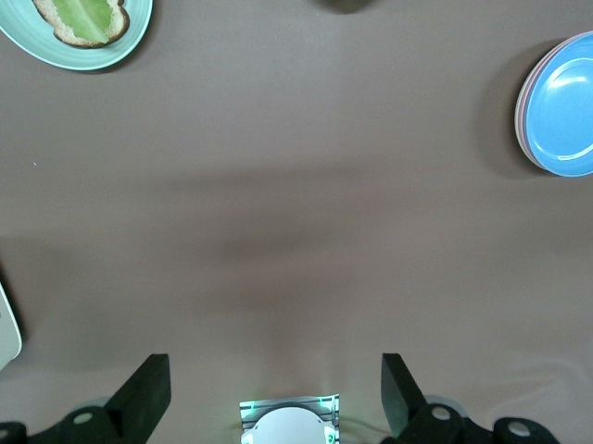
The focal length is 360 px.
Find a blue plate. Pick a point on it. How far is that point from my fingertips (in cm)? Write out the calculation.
Where the fingertips would meet: at (276, 361), depth ≈ 16.4 cm
Blue plate: at (559, 110), depth ≈ 53.5 cm
Forward = object depth - fingertip depth = 53.5 - 16.4 = 37.1 cm
Right of the fingertips ≈ 40.1 cm
Down from the fingertips ≈ -23.6 cm
Straight-line distance = sqrt(forward^2 + right^2 + down^2) = sqrt(37.1^2 + 40.1^2 + (-23.6)^2) = 59.5 cm
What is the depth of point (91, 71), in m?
0.471
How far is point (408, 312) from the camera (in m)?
0.648
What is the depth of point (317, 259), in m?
0.596
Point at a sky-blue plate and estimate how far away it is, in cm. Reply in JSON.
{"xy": [23, 25], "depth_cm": 43.3}
